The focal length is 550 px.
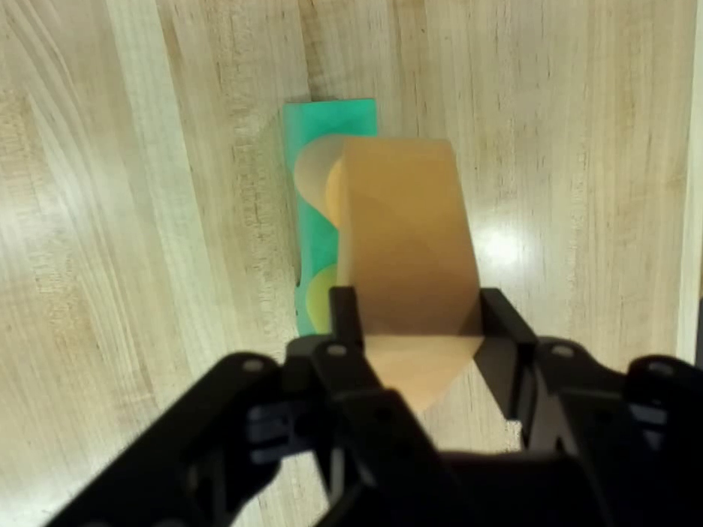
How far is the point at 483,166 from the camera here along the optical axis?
37.7 cm

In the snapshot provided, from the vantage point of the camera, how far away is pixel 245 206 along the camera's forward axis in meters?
0.345

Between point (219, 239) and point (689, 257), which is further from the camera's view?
point (689, 257)

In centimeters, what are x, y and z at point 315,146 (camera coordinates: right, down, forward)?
(-1.7, -5.4, 25.0)

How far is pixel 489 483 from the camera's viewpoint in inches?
3.53

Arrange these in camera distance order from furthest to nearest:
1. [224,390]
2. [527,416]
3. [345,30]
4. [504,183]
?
[504,183]
[345,30]
[527,416]
[224,390]

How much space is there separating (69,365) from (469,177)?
0.951 ft

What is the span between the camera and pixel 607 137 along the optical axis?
39.4 centimetres

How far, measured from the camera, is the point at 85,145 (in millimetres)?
312

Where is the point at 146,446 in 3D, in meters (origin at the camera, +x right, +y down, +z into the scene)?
(-0.035, 0.031, 0.091)

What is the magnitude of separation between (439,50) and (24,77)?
24.3cm

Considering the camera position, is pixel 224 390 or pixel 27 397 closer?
pixel 224 390

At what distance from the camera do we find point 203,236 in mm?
344

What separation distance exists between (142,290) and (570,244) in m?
0.301

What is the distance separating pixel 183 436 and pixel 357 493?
1.23 inches

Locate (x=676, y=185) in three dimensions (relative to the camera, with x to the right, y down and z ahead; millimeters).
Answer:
(238, -58, 420)

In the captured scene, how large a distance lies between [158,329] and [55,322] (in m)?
0.062

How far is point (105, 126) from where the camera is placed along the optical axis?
312 millimetres

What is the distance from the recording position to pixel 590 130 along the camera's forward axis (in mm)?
389

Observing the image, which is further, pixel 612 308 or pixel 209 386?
pixel 612 308

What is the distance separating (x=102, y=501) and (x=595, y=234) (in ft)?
1.319

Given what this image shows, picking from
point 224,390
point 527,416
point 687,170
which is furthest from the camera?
point 687,170

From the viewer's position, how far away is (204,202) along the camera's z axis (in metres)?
0.338
